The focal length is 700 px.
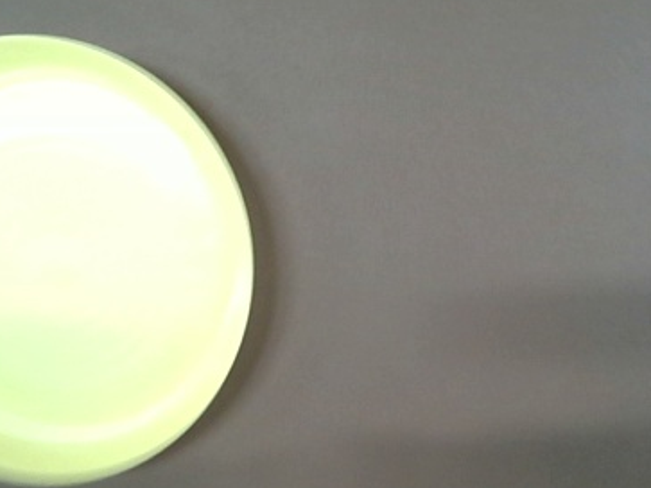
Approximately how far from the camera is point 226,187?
0.953ft

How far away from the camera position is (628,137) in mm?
281

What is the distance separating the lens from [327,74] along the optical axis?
0.294 meters

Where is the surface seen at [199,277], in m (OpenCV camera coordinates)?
(-0.053, 0.015, 0.298)

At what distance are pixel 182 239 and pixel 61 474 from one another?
11.4cm

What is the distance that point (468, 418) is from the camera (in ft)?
0.955

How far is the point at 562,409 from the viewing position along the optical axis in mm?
287

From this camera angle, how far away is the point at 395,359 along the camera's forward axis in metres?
0.294

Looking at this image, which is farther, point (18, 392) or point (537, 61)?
point (18, 392)

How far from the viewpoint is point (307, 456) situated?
299 millimetres

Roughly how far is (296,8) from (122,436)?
0.196 meters

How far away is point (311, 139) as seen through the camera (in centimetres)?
29.6

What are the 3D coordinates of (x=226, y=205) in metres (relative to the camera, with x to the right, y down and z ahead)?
(-0.040, -0.015, 0.292)

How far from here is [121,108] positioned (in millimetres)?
298

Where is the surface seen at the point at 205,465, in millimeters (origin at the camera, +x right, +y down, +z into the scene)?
(-53, 99, 305)

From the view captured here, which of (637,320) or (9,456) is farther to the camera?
(9,456)

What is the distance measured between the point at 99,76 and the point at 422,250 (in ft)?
0.495

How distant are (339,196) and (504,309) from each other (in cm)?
8.4

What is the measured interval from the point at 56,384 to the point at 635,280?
0.253 metres

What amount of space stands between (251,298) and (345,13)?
124 millimetres
